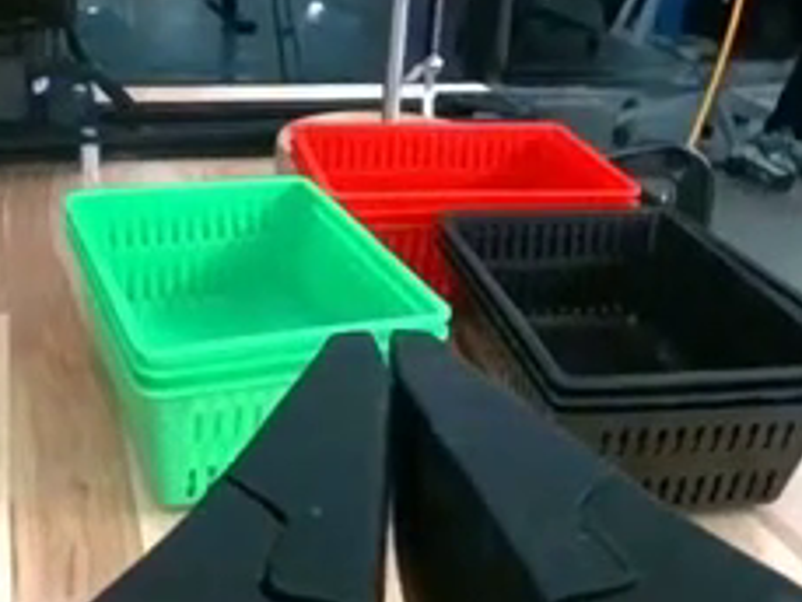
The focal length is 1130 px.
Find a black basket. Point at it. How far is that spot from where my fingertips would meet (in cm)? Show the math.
Where the fingertips would meet: at (388, 375), depth ≈ 10.9 cm
Black basket: at (688, 393), depth ≈ 40.7 cm
Forward = object depth − fingertip depth = 40.7 − 10.9 = 29.8 cm
Right of the fingertips ≈ 13.7 cm
Down from the fingertips ≈ 5.8 cm
Distance = √(forward² + right² + down²) = √(29.8² + 13.7² + 5.8²) = 33.3 cm
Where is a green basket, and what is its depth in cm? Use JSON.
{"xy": [236, 271], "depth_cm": 51.5}
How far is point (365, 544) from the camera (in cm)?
6.4
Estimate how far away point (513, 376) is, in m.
0.43
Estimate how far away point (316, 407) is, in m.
0.09
